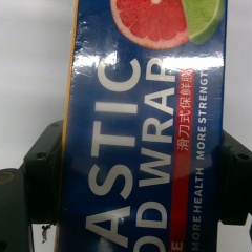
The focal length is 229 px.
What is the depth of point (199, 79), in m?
0.078
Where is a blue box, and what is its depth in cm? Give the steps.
Position in the image: (143, 120)
Endpoints: (64, 122), (221, 129)
Apparent size = sqrt((221 - 64)**2 + (129 - 122)**2) = 157 px
Real size ~ 5.4 cm
Distance from the camera = focal length * real size / apparent size = 229 * 5.4 / 157 = 7.9 cm
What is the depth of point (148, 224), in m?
0.076
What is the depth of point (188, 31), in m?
0.079
